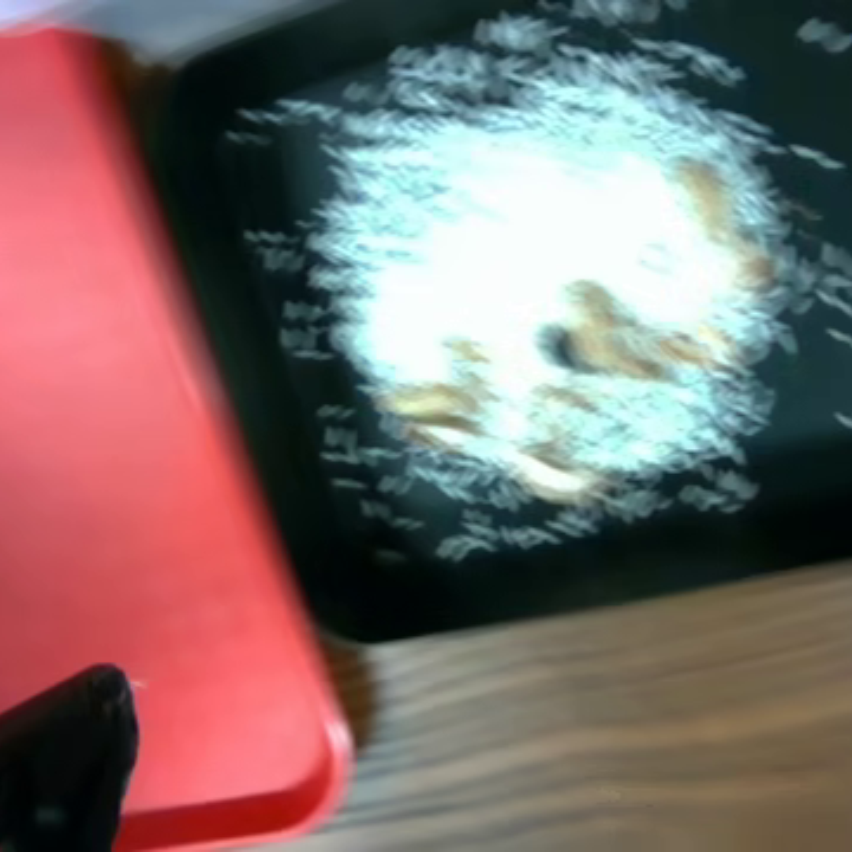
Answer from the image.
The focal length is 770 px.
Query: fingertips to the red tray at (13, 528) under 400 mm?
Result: Yes
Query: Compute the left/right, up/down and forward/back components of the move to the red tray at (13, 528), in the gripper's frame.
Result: Left: 198 mm, down: 94 mm, forward: 188 mm
